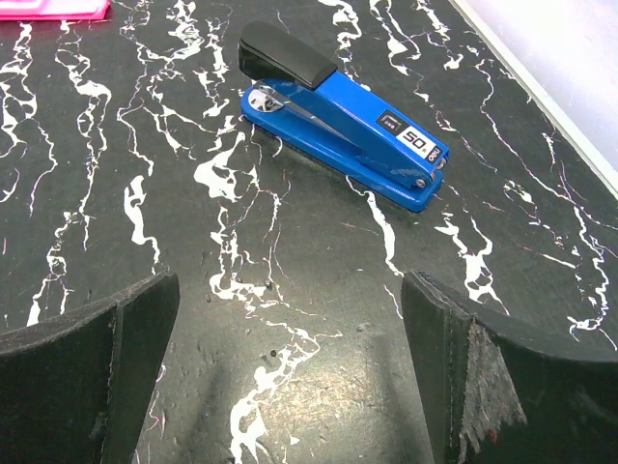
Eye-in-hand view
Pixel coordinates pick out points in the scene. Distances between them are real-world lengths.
The segment joining the spot at pixel x=274, y=359 and the spot at pixel x=334, y=231 has a length of eight centimetres.
The range from the camera to the spot at pixel x=334, y=231 is twenty-two centimetres.
The depth of the spot at pixel x=111, y=199 is twenty-four centimetres.
Along the camera's viewing axis, the spot at pixel x=274, y=359 is nineteen centimetres out.
Relative to the camera, the spot at pixel x=449, y=325 sits at a depth of ten centimetres.
